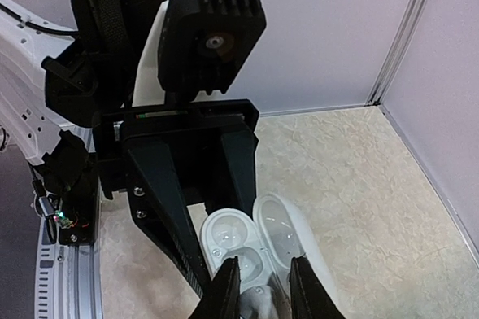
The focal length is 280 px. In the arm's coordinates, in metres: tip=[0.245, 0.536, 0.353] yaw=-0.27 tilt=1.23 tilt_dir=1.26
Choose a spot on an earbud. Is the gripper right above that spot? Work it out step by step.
Earbud: at (259, 303)
Going straight down, the gripper lands at: (263, 272)
Offset right in the image ≈ -0.002 m
Offset up in the image ≈ -0.013 m
Image right, in the arm's axes = (cos(yaw), sin(yaw)) = (cos(-0.27), sin(-0.27)) = (0.964, -0.267)
Image up, in the arm's axes = (-sin(yaw), cos(yaw)) = (0.267, 0.964)
Move = offset right · image right + offset up · image up = -0.002 · (0.964, -0.267) + (-0.013) · (0.267, 0.964) = (-0.005, -0.012) m
Target = tip + move = (0.245, 0.536) + (-0.005, -0.012) = (0.240, 0.524) m
Length of the move = √((-0.005)² + (-0.012)²) = 0.013 m
Lined up (within 0.02 m)? 0.013 < 0.02, so yes
